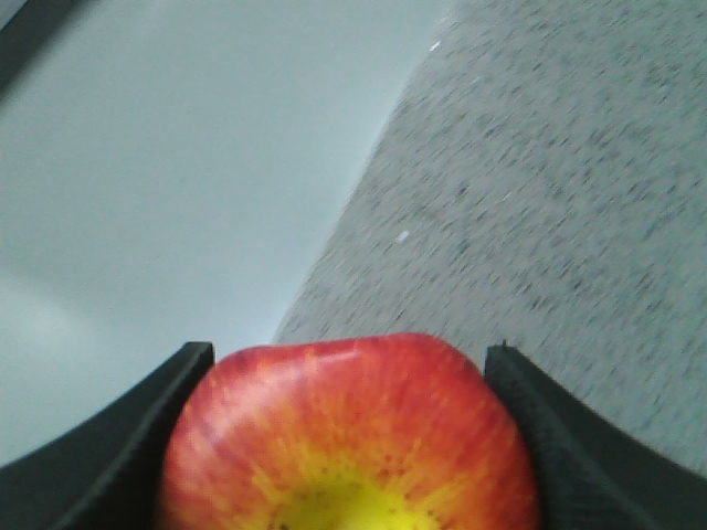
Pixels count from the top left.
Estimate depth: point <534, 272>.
262 mm.
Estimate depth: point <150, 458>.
82 mm.
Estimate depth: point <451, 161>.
293 mm.
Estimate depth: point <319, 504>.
82 mm.
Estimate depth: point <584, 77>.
307 mm.
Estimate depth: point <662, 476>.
70 mm.
